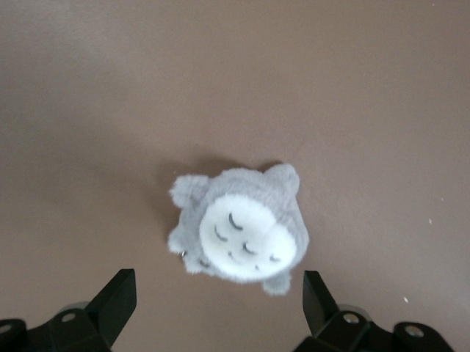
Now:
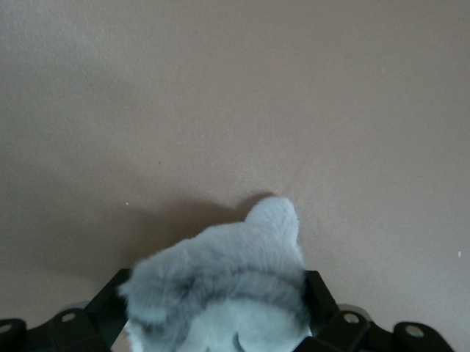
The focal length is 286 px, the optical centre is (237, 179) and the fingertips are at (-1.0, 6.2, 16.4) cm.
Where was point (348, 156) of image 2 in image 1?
[336, 142]
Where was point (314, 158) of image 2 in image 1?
[309, 142]
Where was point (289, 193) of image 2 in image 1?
[292, 163]
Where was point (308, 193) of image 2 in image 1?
[304, 167]
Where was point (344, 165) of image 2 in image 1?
[332, 148]
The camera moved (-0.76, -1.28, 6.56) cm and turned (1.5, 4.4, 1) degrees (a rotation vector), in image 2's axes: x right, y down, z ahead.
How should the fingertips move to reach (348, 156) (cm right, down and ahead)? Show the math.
Match in image 1: (336, 142)
Lens distortion: small
Without the rotation = (336, 142) rotated by (-1.5, -4.4, -1) degrees = (311, 149)
Parallax in x = 311 - 348 = -37 px
Pixels from centre = 311 - 237 = 74 px
Depth = (focal length * move right - pixels from centre * move ahead) / parallax = (286 * (-0.76) - 74 * 6.56) / (-37) = (-217.36 - 485.44) / (-37) = -702.8 / (-37) = 19.0 cm
Right of the camera = (x - centre x) * depth / focal length = (348 - 237) * 19.0 / 286 = 7.4 cm
Down from the camera = (y - centre y) * depth / focal length = (156 - 179) * 19.0 / 286 = -1.5 cm
Offset = (right, down, depth) - fingertips = (7.4, -1.5, 19.0) - (-1.0, 6.2, 16.4) = (8.4, -7.7, 2.6) cm
Between the fingers? no
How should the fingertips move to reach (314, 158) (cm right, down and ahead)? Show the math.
Match in image 1: (309, 142)
Lens distortion: small
Without the rotation = (309, 142) rotated by (-1.5, -4.4, -1) degrees = (285, 149)
Parallax in x = 285 - 314 = -29 px
Pixels from centre = 285 - 237 = 48 px
Depth = (focal length * move right - pixels from centre * move ahead) / parallax = (286 * (-0.76) - 48 * 6.56) / (-29) = (-217.36 - 314.88) / (-29) = -532.24 / (-29) = 18.4 cm
Right of the camera = (x - centre x) * depth / focal length = (314 - 237) * 18.4 / 286 = 5.0 cm
Down from the camera = (y - centre y) * depth / focal length = (158 - 179) * 18.4 / 286 = -1.4 cm
Offset = (right, down, depth) - fingertips = (5.0, -1.4, 18.4) - (-1.0, 6.2, 16.4) = (6.0, -7.6, 2.0) cm
Between the fingers? no
